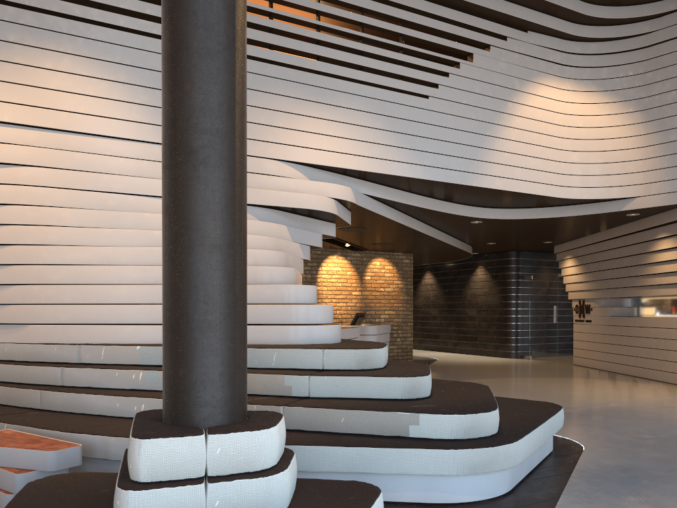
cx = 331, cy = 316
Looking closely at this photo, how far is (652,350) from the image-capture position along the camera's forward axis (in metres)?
10.0

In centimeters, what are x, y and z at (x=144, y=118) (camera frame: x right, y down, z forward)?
(-186, -197, 578)

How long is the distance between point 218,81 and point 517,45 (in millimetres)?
7158

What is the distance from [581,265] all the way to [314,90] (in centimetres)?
798

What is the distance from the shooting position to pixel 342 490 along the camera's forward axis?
2.76 meters

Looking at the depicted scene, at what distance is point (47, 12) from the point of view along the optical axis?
17.7 feet

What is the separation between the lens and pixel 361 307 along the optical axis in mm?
12934

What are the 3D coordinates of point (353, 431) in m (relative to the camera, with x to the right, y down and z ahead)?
(0.14, 0.76, 3.86)

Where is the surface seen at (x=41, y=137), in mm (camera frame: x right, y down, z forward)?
(-2666, -1648, 5362)

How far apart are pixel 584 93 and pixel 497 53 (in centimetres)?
168

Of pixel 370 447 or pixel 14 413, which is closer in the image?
pixel 370 447

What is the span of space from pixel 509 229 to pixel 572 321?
3.79 metres

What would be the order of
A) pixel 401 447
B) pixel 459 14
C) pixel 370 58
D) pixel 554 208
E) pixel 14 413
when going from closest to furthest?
pixel 401 447, pixel 14 413, pixel 370 58, pixel 459 14, pixel 554 208

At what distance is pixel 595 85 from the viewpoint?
28.8ft

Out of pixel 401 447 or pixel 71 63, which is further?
pixel 71 63

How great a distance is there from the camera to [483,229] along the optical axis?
1078cm

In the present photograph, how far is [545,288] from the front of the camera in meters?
14.1

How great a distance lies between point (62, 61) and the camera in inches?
213

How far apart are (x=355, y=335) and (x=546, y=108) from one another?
453 centimetres

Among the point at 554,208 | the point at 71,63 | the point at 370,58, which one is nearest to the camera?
the point at 71,63

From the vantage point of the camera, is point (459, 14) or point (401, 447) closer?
point (401, 447)

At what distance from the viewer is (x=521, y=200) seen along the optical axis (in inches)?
350

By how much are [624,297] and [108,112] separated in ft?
33.9
